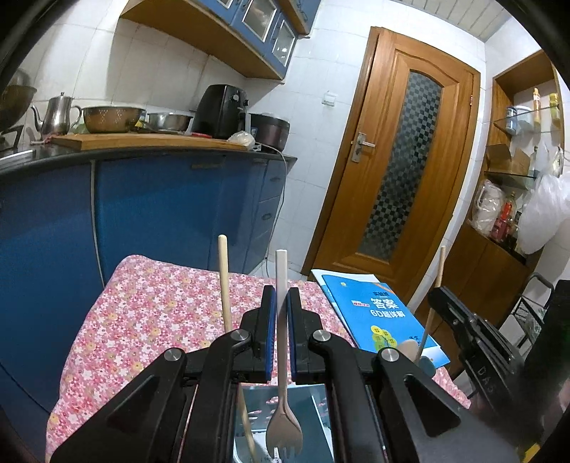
[request] Give me the depth of the surface at x=167, y=187.
[reply] 50.3 centimeters
[request] Depth check: which is nearer the camera, the surface at x=380, y=223 or the surface at x=238, y=240?
[reply] The surface at x=238, y=240
[request] Quick one: how much further out is the surface at x=426, y=307 than the surface at x=248, y=291?
[reply] 81.8 centimeters
[request] Report the depth value at the surface at x=306, y=56.
[reply] 113.7 centimeters
[request] depth of the surface at x=408, y=117
[reply] 103.9 centimeters
[request] need distance the surface at x=408, y=117 to the surface at x=238, y=240
[reply] 124.3 centimeters
